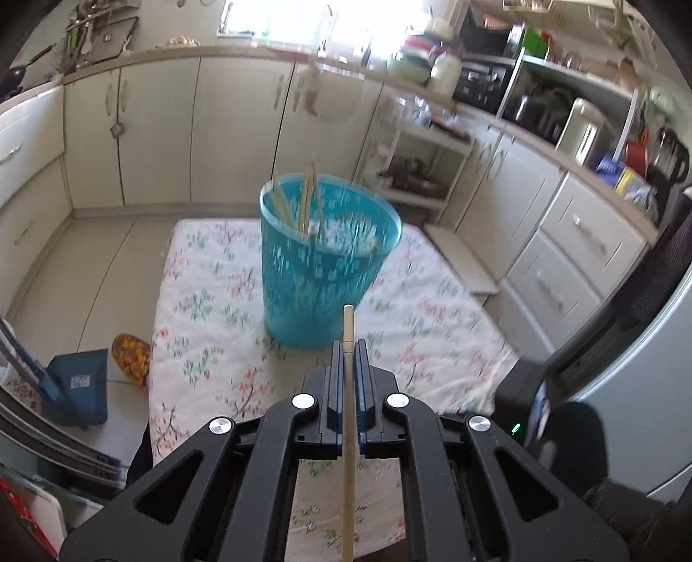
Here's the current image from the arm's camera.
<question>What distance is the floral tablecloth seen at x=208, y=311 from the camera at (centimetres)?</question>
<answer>29.3 cm</answer>
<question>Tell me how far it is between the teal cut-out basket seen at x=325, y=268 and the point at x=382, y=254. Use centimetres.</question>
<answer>4.7 cm</answer>
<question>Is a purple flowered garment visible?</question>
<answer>no</answer>
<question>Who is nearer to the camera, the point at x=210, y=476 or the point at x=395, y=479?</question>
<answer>the point at x=210, y=476</answer>
